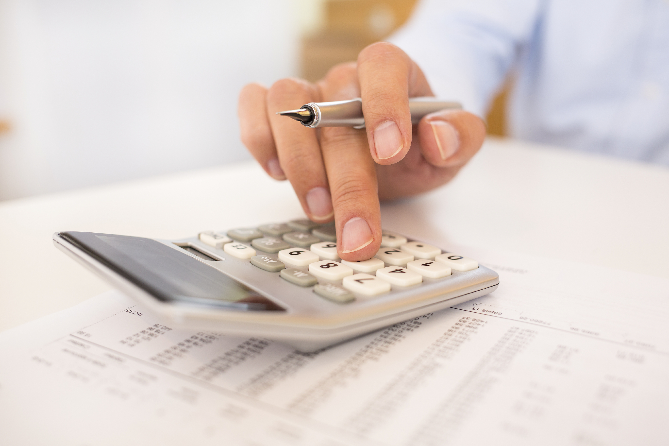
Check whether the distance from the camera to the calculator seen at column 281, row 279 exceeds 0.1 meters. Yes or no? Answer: Yes.
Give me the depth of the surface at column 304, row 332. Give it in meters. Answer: About 0.204 meters.
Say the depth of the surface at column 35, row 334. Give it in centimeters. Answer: About 22.9 centimeters.
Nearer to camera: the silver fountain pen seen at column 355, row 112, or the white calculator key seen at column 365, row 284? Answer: The white calculator key.
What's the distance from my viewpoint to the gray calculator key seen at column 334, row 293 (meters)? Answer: About 0.221 meters.
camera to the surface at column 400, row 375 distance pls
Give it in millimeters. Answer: About 206 millimeters.
